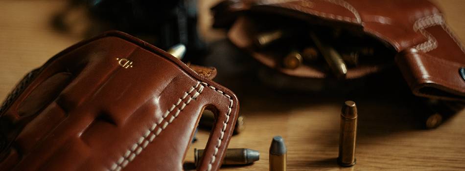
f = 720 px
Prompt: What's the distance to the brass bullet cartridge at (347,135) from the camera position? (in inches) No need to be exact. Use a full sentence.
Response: Along the camera's viewing axis, the brass bullet cartridge at (347,135) is 16 inches out.

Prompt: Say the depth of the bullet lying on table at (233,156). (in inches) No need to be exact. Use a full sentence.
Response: Measured from the camera, the bullet lying on table at (233,156) is 17 inches away.

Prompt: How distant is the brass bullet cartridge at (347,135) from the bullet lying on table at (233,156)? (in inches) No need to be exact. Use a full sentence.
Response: In the real scene, the bullet lying on table at (233,156) and the brass bullet cartridge at (347,135) are separated by 3 inches, point to point.

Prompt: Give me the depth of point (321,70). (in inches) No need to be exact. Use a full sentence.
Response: The image puts point (321,70) at a depth of 19 inches.

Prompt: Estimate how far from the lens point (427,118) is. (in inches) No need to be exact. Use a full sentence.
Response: Point (427,118) lies at roughly 18 inches from the camera.

